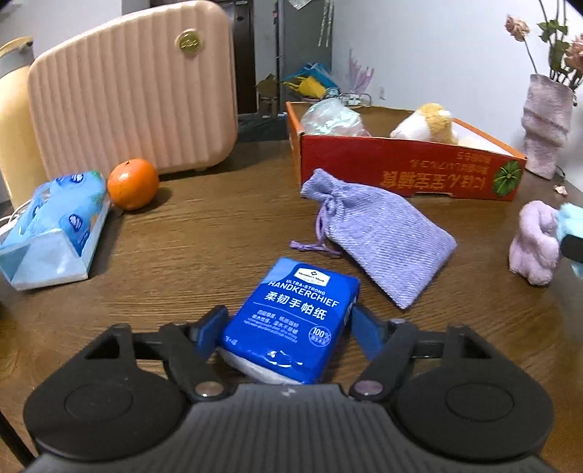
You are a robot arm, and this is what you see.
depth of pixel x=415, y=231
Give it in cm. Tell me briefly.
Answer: The depth is 18.6 centimeters.
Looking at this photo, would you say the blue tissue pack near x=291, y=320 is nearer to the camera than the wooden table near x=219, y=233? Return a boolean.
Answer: True
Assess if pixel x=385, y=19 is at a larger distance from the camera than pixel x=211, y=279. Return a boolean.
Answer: True
